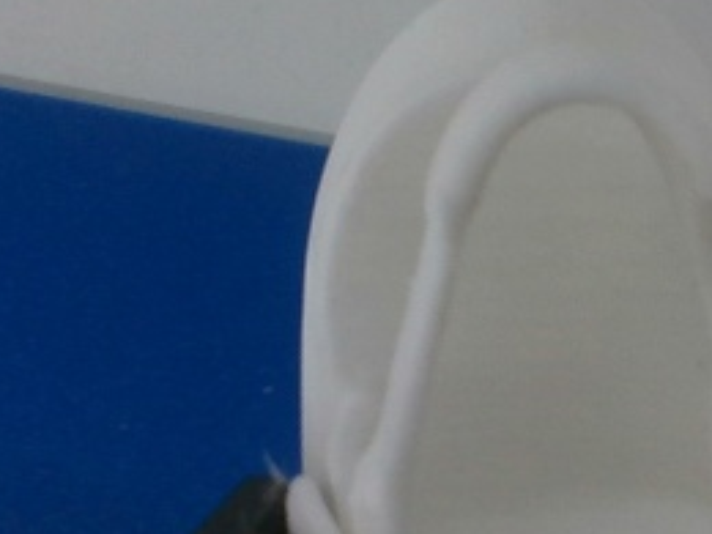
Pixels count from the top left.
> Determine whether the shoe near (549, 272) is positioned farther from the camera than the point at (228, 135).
No
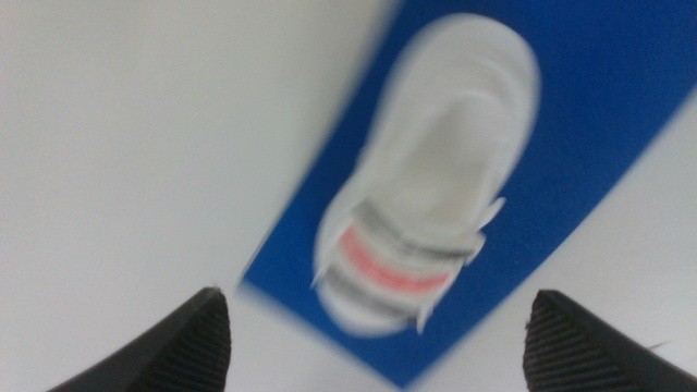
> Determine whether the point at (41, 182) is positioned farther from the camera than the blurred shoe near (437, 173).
Yes
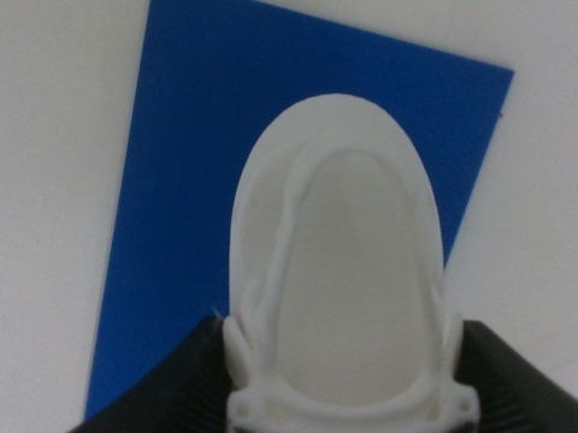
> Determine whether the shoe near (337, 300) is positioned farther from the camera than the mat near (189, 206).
No
